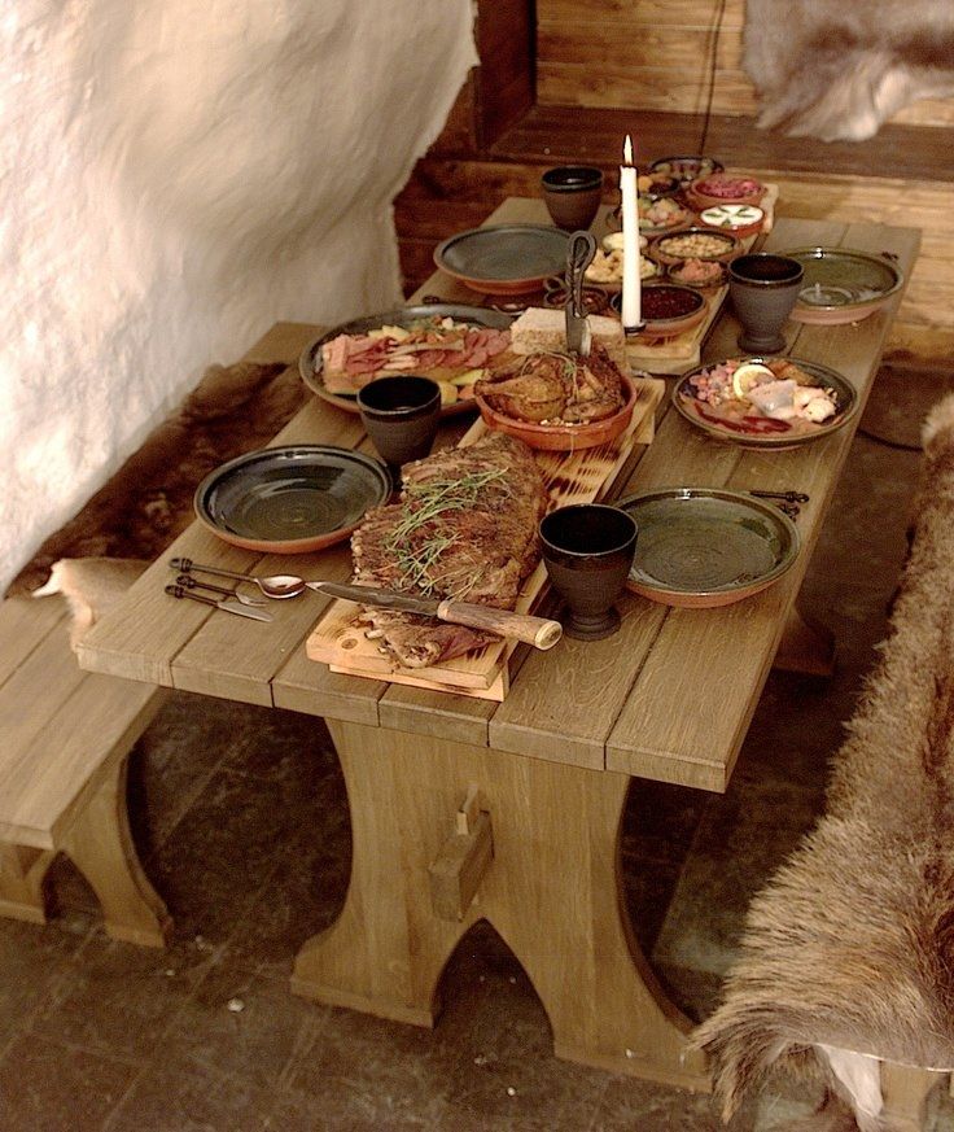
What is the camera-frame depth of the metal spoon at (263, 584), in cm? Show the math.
Edges: (169, 568), (305, 590)
Physical size parallel to the image plane ≈ 21.2 cm
Size in pixels = sqrt((305 - 169)^2 + (590 - 568)^2) = 138 px
Focal length ≈ 1340 px
Depth = focal length * physical size / size in pixels = 1340 * 21.2 / 138 = 205.9 cm
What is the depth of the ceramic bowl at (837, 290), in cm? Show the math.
Edges: (801, 286), (901, 285)
Physical size parallel to the image plane ≈ 21.7 cm
Size in pixels = sqrt((901 - 801)^2 + (286 - 285)^2) = 100 px
Depth = focal length * physical size / size in pixels = 1340 * 21.7 / 100 = 290.8 cm
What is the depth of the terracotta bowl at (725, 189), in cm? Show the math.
Edges: (686, 193), (765, 187)
Physical size parallel to the image plane ≈ 18.9 cm
Size in pixels = sqrt((765 - 686)^2 + (193 - 187)^2) = 79 px
Depth = focal length * physical size / size in pixels = 1340 * 18.9 / 79 = 320.6 cm
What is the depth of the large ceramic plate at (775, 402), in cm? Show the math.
Edges: (672, 401), (856, 401)
Physical size parallel to the image plane ≈ 32.6 cm
Size in pixels = 856 - 672 = 184 px
Depth = focal length * physical size / size in pixels = 1340 * 32.6 / 184 = 237.4 cm
